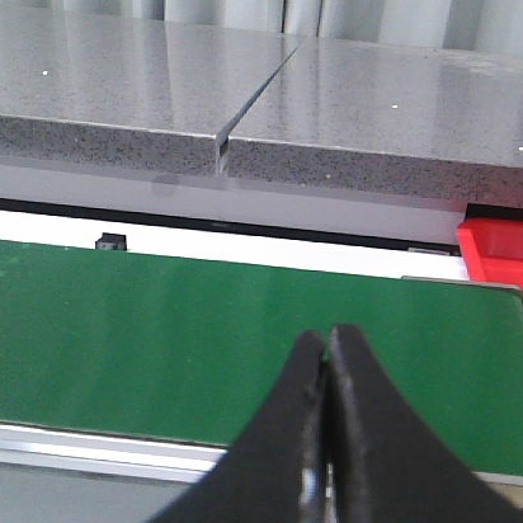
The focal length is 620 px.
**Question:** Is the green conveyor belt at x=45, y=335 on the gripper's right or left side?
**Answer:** left

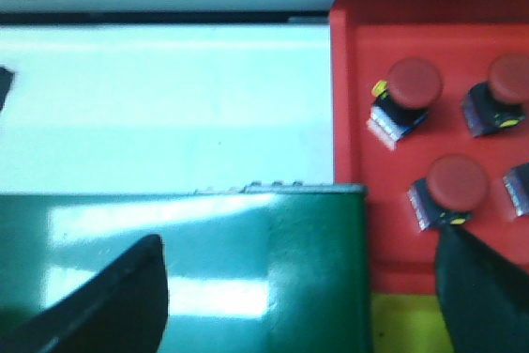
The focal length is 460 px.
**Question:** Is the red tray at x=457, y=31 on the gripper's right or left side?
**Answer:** right

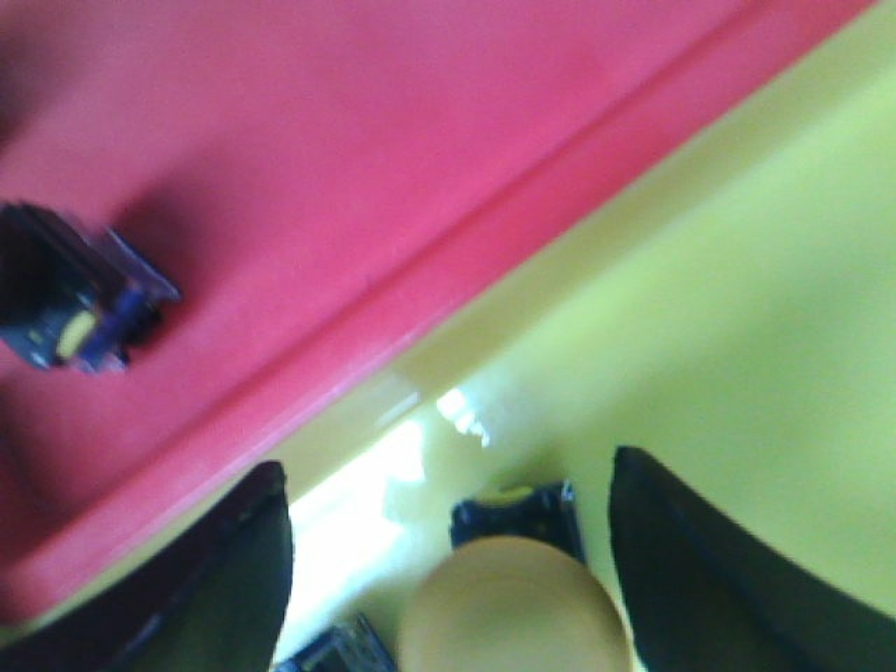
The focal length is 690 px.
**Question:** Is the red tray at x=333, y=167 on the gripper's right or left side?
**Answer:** left

